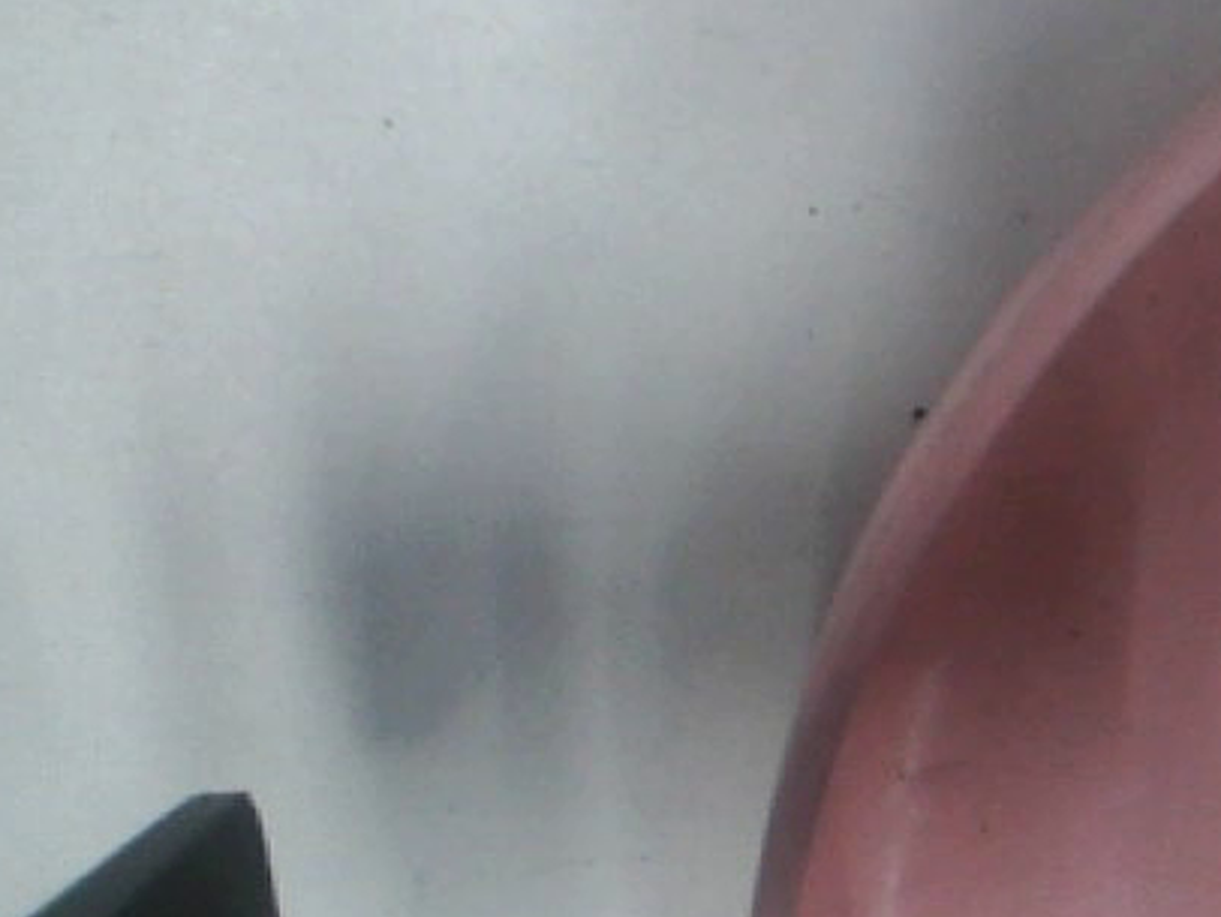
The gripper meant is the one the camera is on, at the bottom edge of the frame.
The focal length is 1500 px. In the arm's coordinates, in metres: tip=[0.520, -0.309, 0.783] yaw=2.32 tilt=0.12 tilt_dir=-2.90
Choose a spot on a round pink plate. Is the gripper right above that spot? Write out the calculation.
Round pink plate: at (834, 638)
Where the gripper would land: (726, 794)
Offset right in the picture ≈ 0.009 m
Offset up in the picture ≈ 0.015 m
Picture right, in the arm's axes = (cos(yaw), sin(yaw)) = (cos(2.32), sin(2.32)) = (-0.681, 0.732)
Picture up, in the arm's axes = (-sin(yaw), cos(yaw)) = (-0.732, -0.681)
Move = offset right × picture right + offset up × picture up = 0.009 × (-0.681, 0.732) + 0.015 × (-0.732, -0.681) = (-0.017, -0.004) m
Target = tip + move = (0.520, -0.309) + (-0.017, -0.004) = (0.503, -0.313) m
Distance to move = √((-0.017)² + (-0.004)²) = 0.017 m
Lined up (within 0.02 m)? 0.017 < 0.02, so yes
